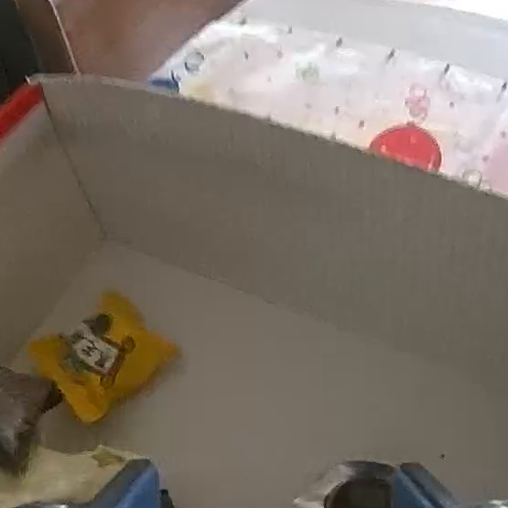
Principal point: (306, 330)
**Question:** Where in 3D space is the yellow snack packet, relative to the camera? Use the camera axes x right, y down, z forward and give the answer in centimetres.
**Answer:** -7.6, 1.5, 28.7

**Question:** The camera defines the axes x right, y down, z forward. What's the position of the silver wrapped snack relative to it in centimetres?
**Answer:** 2.9, 7.1, 25.5

